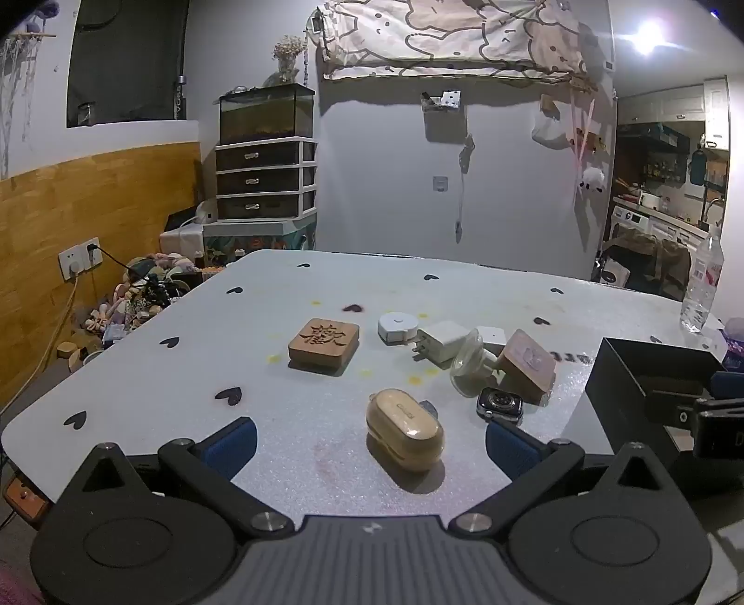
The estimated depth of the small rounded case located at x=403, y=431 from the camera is 24.5 cm.
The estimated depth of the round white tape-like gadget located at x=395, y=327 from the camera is 42.6 cm.
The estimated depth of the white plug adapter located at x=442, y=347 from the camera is 37.6 cm.
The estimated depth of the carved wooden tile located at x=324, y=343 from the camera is 38.2 cm.
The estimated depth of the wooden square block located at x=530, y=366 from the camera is 33.8 cm.
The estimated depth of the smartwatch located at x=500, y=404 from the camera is 30.8 cm.
